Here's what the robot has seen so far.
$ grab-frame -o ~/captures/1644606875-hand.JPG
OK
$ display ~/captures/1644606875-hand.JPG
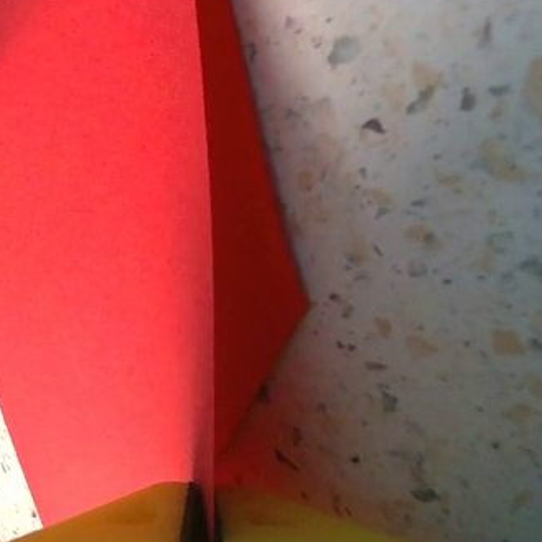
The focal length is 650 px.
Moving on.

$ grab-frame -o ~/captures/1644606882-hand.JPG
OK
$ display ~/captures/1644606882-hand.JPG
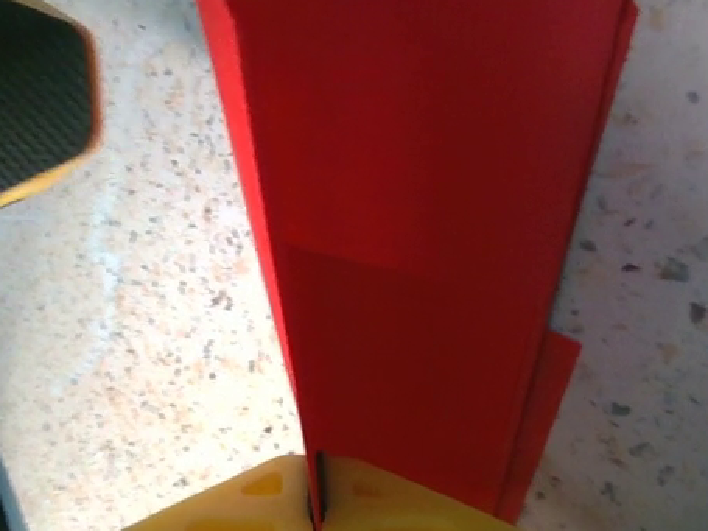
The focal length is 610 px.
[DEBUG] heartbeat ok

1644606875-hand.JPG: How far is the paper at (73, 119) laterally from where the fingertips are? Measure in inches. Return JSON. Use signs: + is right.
{"right_in": -0.8}
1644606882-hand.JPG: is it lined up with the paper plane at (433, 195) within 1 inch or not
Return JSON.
{"value": false}
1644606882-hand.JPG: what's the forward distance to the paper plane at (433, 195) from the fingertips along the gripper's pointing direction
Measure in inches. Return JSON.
{"value_in": 0.8}
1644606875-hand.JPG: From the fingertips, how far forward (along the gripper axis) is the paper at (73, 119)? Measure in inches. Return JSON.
{"value_in": 1.2}
